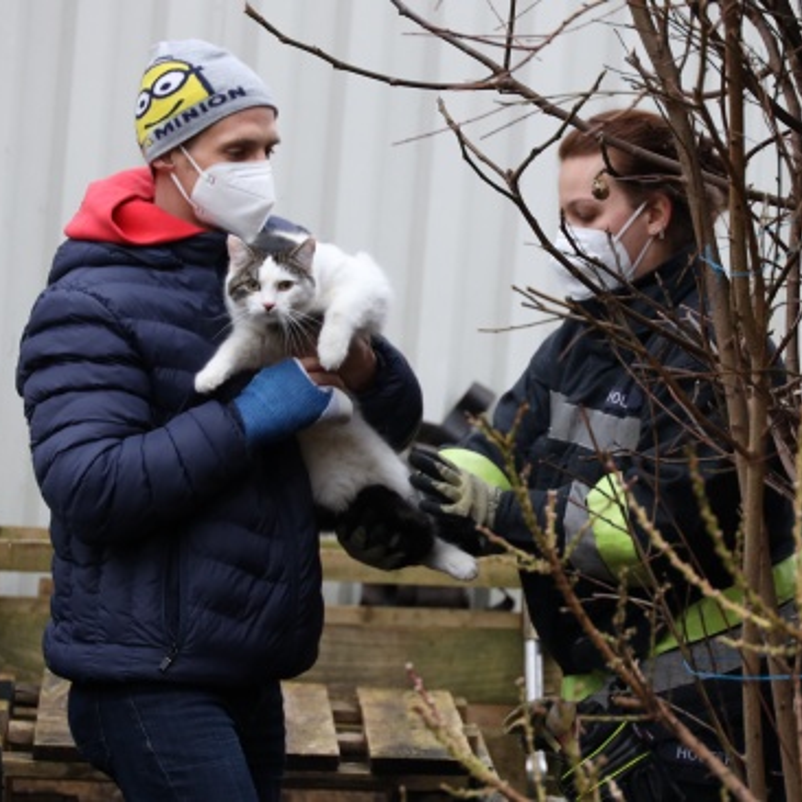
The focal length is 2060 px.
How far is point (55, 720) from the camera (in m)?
5.430
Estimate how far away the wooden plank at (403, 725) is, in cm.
552.3
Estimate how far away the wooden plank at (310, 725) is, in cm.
559.8
